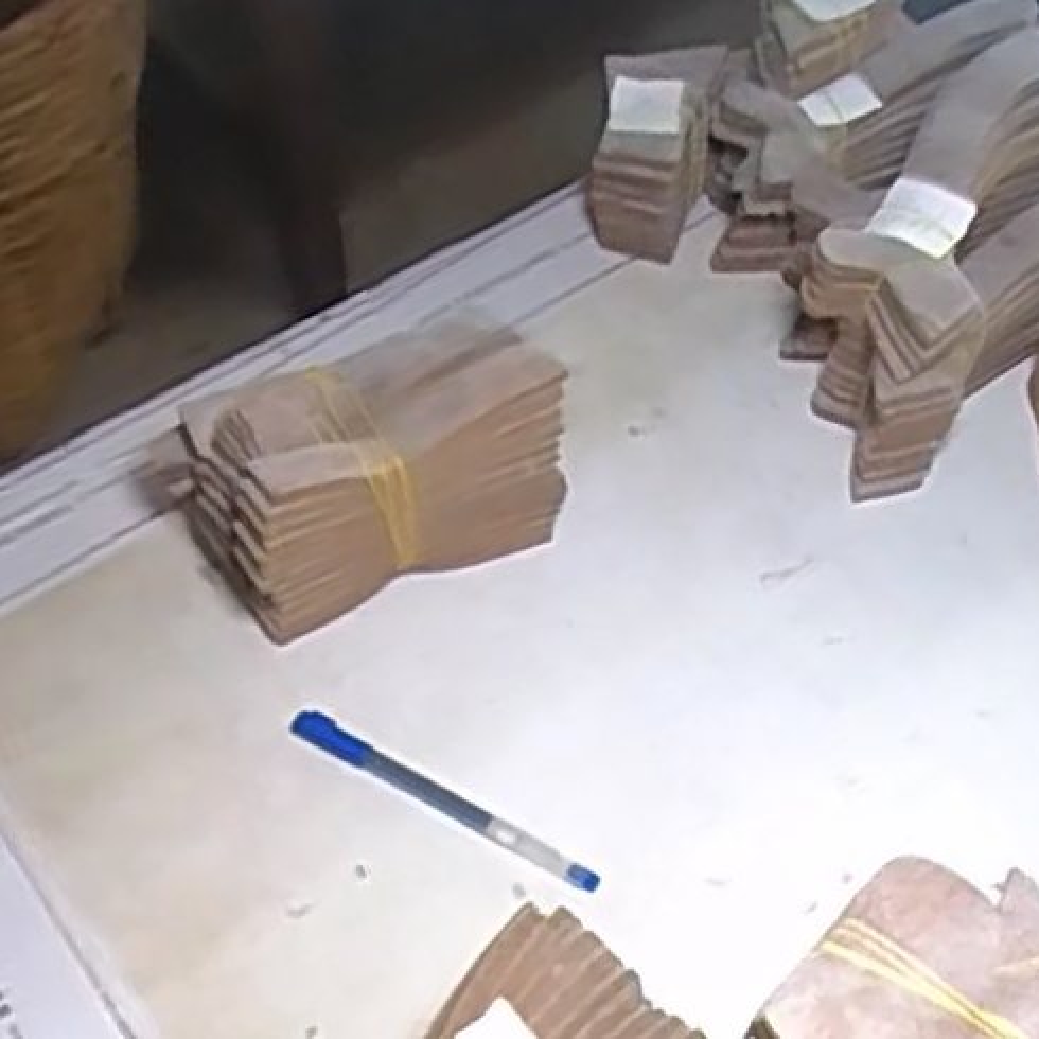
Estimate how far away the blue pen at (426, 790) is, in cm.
58.7
